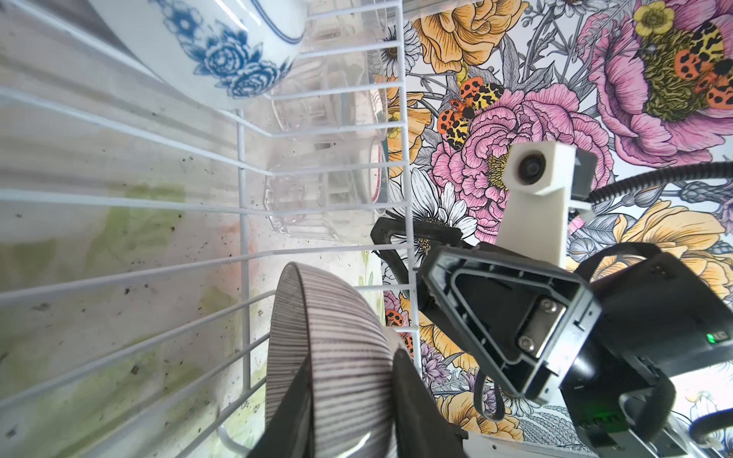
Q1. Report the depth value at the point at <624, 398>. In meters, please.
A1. It's 0.189 meters away.

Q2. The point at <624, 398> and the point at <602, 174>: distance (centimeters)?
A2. That's roughly 52.0 centimeters.

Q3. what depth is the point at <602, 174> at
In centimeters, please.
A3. Maybe 54.0 centimeters.

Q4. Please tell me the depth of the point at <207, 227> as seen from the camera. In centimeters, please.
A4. Roughly 15.3 centimeters.

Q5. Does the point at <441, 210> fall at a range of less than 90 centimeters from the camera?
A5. yes

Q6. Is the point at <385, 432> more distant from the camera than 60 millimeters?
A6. yes

